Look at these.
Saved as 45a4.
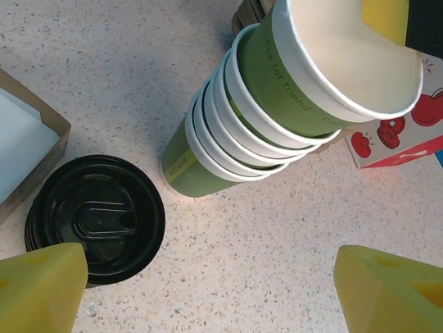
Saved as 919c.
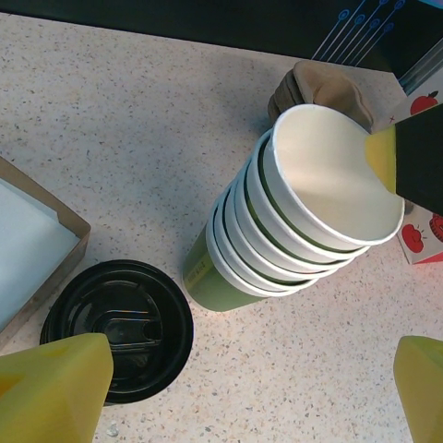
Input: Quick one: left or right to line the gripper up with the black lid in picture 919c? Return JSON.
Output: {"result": "left"}
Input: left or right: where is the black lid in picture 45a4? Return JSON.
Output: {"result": "left"}
